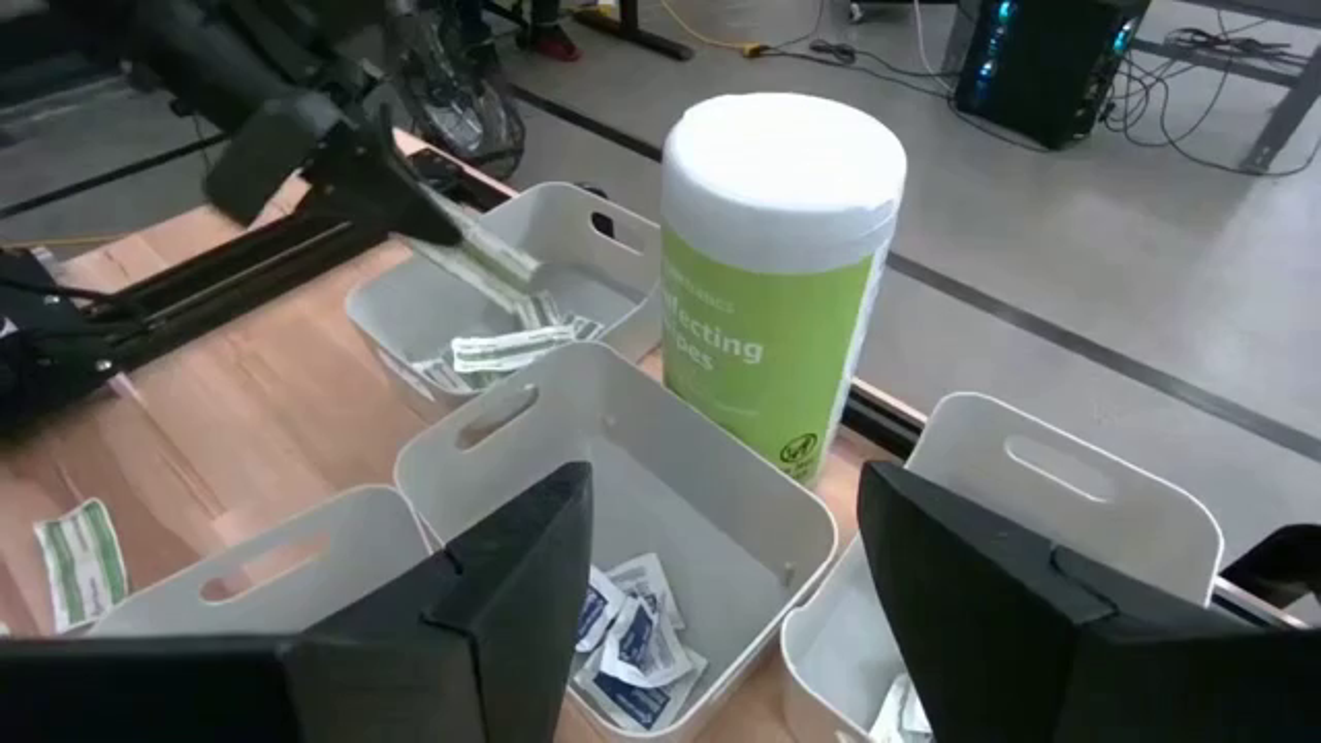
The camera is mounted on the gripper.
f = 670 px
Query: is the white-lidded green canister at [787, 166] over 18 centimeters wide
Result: no
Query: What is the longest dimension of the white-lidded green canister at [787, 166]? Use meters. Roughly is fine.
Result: about 0.16 meters
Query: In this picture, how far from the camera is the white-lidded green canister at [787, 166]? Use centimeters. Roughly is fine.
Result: about 28 centimeters
